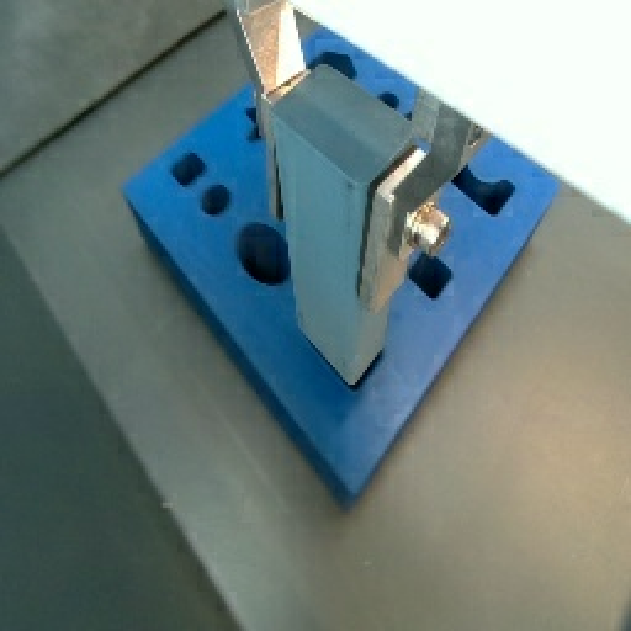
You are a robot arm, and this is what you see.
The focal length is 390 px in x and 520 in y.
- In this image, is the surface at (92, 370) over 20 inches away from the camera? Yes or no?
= No
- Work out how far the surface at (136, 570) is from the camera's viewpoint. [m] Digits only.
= 0.204
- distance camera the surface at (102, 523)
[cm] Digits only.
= 20.5
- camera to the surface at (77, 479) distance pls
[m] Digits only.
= 0.210
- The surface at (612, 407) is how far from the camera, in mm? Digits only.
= 268
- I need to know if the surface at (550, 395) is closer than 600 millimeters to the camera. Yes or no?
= Yes
